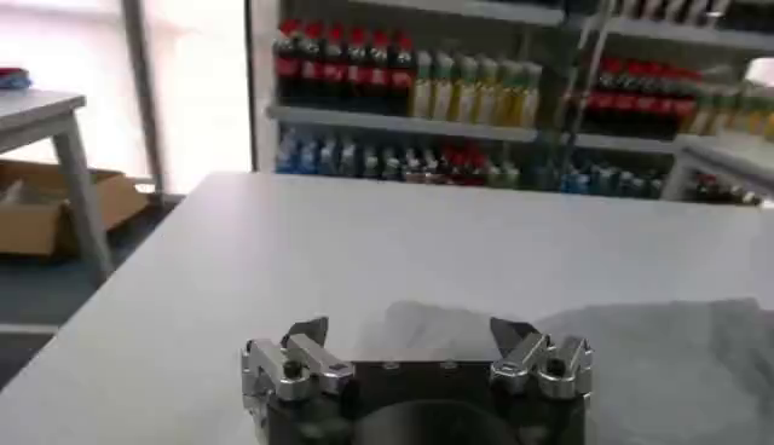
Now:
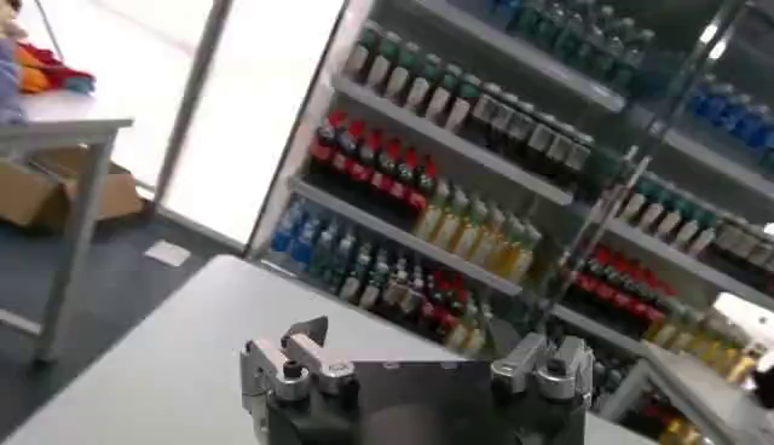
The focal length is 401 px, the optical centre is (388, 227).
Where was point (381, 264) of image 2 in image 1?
[390, 159]
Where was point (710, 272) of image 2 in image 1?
[738, 38]
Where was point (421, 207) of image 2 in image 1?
[408, 85]
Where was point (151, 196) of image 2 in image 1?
[152, 188]
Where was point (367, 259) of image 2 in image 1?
[374, 160]
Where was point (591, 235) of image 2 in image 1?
[593, 47]
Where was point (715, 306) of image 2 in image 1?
[748, 75]
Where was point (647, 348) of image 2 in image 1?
[685, 142]
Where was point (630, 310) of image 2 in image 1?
[656, 111]
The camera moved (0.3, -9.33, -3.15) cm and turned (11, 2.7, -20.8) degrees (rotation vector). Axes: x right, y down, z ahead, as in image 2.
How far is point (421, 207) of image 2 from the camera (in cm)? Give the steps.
In image 1: (408, 85)
Lens distortion: small
With the camera's turn undone = (408, 85) rotated by (-11, -2.7, 20.8) degrees = (422, 178)
Disparity in y = 178 − 207 = -29 px
Pixels from centre = 178 − 227 = -49 px
Depth = (focal length × move down − pixels from centre × move ahead) / disparity = (401 × (-9.33) − (-49) × (-3.15)) / (-29) = (-3741.33 − 154.35) / (-29) = -3895.68 / (-29) = 134.3 cm
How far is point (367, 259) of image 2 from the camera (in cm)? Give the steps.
In image 1: (374, 160)
Lens distortion: small
With the camera's turn undone = (374, 160) rotated by (-11, -2.7, 20.8) degrees = (366, 232)
Disparity in y = 232 − 259 = -27 px
Pixels from centre = 232 − 227 = 5 px
Depth = (focal length × move down − pixels from centre × move ahead) / disparity = (401 × (-9.33) − 5 × (-3.15)) / (-27) = (-3741.33 − (-15.75)) / (-27) = -3725.58 / (-27) = 138.0 cm
